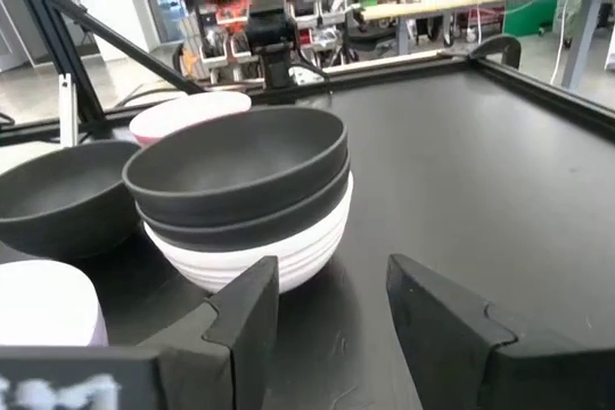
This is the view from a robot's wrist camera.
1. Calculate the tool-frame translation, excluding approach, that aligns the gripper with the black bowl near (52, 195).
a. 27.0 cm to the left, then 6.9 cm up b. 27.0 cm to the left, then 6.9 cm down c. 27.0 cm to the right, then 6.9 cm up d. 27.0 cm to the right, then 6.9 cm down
b
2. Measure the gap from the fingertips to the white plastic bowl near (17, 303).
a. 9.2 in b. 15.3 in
a
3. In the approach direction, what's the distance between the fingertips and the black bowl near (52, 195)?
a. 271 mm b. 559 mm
a
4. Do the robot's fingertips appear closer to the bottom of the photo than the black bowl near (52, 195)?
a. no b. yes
b
